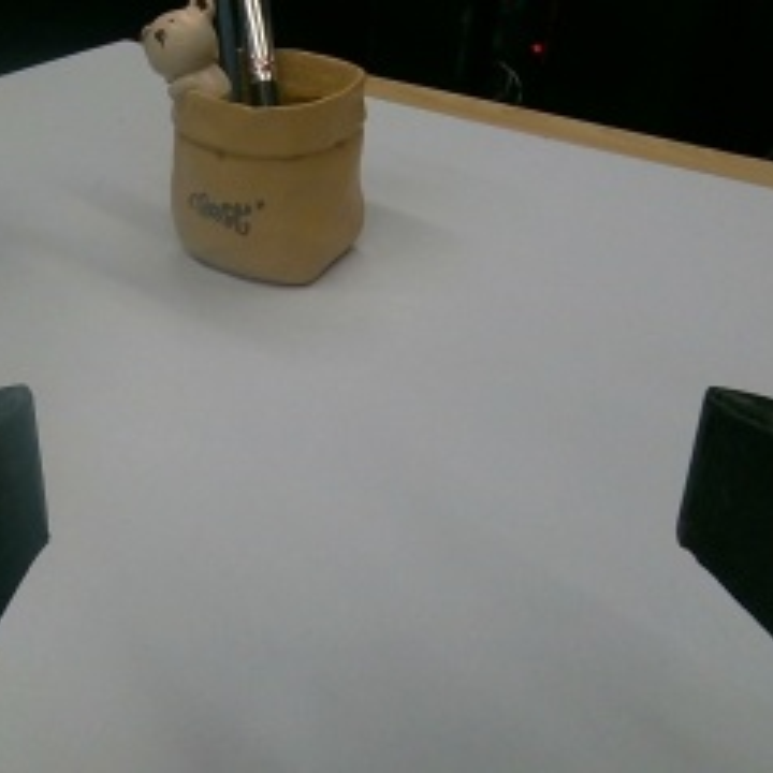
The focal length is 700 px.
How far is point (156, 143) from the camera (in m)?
0.433
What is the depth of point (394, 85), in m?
0.571
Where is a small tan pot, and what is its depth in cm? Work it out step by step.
Location: (268, 207)
Edges: (175, 167), (359, 167)
Size in the image = 359 - 175 = 184 px
True size: about 7.5 cm
Depth = focal length * true size / size in the image = 700 * 7.5 / 184 = 28.5 cm
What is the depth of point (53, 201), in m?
0.373
